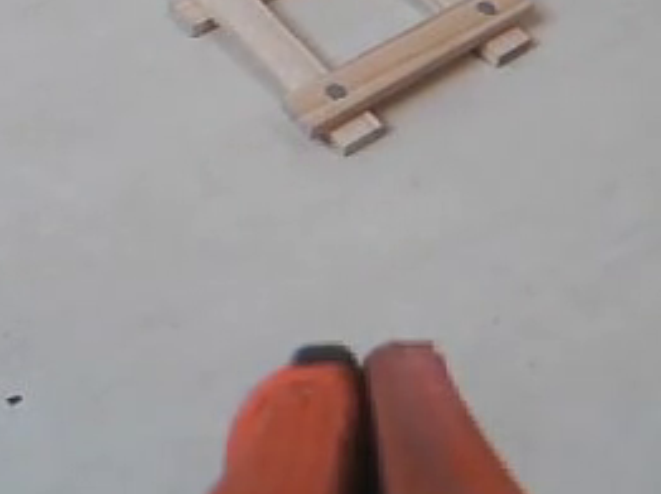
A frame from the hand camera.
Q: Next: the point at 44,459 or the point at 36,74, which is closer to the camera?
1: the point at 36,74
2: the point at 44,459
A: 2: the point at 44,459
Q: Estimate the camera's range to the point at 631,308.
1: 258 millimeters
2: 406 millimeters
3: 638 millimeters
A: 2: 406 millimeters
Q: Say which is more distant from the camera: the point at 182,480 or the point at 601,238.
1: the point at 601,238
2: the point at 182,480
A: 1: the point at 601,238
Q: Report the depth value at the point at 167,331.
1: 769 millimeters
2: 395 millimeters
3: 105 millimeters
4: 203 millimeters
A: 2: 395 millimeters
Q: Give me the range from the camera to the point at 11,134.
1: 442 millimeters
2: 760 millimeters
3: 1305 millimeters
4: 257 millimeters
A: 1: 442 millimeters
Q: The point at 36,74 to the point at 167,331, how far?
1: 126 millimeters
2: 265 millimeters
3: 1174 millimeters
4: 557 millimeters
A: 1: 126 millimeters
Q: Now find how far the point at 182,480 is from the point at 631,308.
1: 379 millimeters
2: 240 millimeters
3: 152 millimeters
A: 3: 152 millimeters
